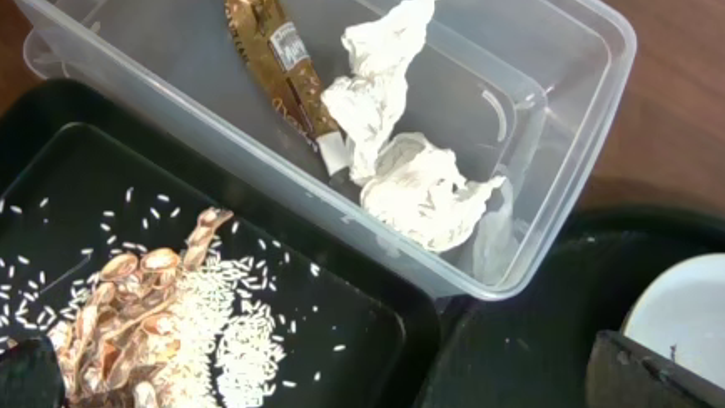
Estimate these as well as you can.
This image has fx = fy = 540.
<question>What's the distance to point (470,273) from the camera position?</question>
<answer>Roughly 33.4 centimetres from the viewpoint.</answer>
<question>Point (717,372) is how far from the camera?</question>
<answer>I'd say 36.7 centimetres.</answer>
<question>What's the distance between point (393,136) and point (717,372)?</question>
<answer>25.8 centimetres or so.</answer>
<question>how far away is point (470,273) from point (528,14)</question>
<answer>About 16.5 centimetres apart.</answer>
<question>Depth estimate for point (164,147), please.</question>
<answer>The depth is 31.8 centimetres.</answer>
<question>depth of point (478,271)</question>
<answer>Somewhere near 32.5 centimetres.</answer>
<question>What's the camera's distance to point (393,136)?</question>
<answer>36.9 centimetres from the camera.</answer>
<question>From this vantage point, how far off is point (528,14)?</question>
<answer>It's roughly 33.9 centimetres from the lens.</answer>
